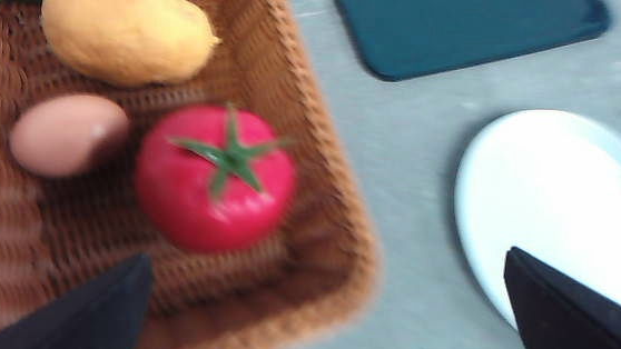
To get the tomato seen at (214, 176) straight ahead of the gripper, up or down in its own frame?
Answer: Down.
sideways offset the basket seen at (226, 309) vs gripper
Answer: Left 5.7 cm.
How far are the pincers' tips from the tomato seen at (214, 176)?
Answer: ~13.5 cm.
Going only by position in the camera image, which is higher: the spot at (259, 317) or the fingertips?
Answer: The fingertips.
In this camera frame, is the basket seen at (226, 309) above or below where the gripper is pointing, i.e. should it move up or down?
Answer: Down.
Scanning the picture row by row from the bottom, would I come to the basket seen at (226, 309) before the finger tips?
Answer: Yes.
